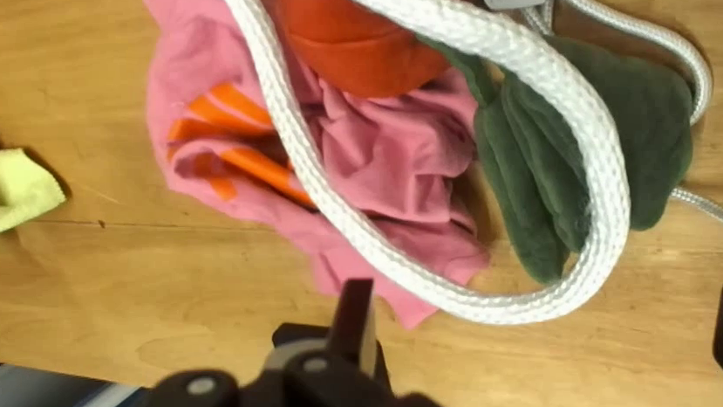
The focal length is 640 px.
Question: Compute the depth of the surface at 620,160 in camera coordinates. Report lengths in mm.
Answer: 205 mm

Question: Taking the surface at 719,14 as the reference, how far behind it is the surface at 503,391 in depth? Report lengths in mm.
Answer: 137 mm

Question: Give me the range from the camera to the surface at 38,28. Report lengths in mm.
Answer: 400 mm

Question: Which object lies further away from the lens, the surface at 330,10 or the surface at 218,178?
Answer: The surface at 218,178

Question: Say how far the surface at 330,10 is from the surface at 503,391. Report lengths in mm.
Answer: 250 mm

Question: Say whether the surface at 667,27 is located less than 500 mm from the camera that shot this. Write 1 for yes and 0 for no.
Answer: 1

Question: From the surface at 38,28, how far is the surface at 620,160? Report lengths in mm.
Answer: 348 mm

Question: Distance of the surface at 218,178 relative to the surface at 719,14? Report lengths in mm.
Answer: 221 mm

